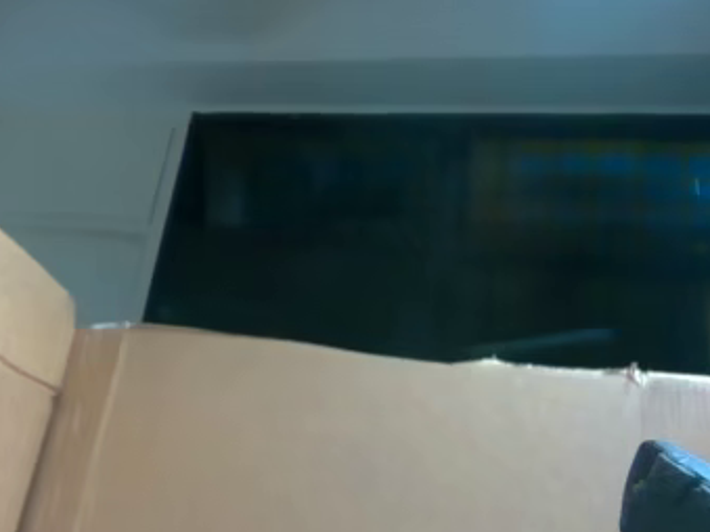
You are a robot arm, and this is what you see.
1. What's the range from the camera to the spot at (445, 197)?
Close to 286 cm.
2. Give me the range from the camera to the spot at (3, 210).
310 cm from the camera.
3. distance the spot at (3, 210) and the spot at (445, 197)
The distance is about 208 cm.
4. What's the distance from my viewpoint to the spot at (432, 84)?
It's 288 cm away.
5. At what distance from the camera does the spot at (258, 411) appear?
The camera is 89 cm from the spot at (258, 411).
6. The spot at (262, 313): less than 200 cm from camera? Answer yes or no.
no
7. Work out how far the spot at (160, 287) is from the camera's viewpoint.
Approximately 288 cm.
